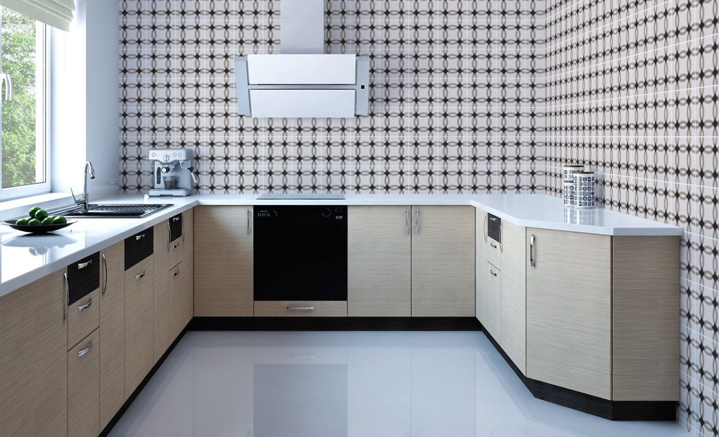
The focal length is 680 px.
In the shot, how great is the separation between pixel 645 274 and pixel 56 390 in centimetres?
229

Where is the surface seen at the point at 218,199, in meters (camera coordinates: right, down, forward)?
(-0.91, -0.12, 4.39)

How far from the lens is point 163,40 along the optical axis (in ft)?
15.5

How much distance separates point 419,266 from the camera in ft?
14.3

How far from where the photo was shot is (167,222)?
3689mm

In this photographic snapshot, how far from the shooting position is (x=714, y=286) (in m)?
2.62

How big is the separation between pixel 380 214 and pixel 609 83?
5.14ft

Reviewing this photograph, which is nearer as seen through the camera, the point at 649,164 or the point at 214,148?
the point at 649,164

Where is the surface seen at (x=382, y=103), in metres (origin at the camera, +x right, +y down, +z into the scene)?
(0.16, -0.80, 4.77)

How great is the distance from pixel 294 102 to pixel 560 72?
1.73 meters

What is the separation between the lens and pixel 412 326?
443 centimetres

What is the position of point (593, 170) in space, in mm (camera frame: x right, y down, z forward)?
(1308, -267, 3818)

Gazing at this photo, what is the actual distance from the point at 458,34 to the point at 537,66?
1.95ft

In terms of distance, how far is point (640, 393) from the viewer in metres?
2.91

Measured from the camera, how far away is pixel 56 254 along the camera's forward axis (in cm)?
217

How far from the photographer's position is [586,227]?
293 cm

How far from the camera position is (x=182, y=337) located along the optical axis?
13.9 feet

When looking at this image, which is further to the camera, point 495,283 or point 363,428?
point 495,283

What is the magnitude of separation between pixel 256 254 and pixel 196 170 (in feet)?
2.81

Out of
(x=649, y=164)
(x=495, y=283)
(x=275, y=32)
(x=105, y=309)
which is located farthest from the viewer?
(x=275, y=32)

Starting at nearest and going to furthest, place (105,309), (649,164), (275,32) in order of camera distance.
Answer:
(105,309)
(649,164)
(275,32)

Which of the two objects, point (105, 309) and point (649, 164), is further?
point (649, 164)

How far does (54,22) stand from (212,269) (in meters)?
1.70
